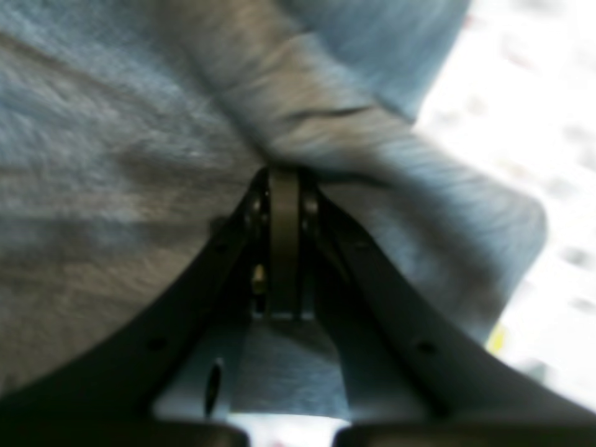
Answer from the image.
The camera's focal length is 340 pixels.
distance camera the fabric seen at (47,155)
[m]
0.106 m
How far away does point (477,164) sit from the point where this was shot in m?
0.112 m
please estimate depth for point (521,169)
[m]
0.114 m
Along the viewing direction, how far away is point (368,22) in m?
0.096 m
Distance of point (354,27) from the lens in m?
0.095 m
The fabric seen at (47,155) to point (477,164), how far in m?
0.138 m
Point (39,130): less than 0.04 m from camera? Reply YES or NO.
NO
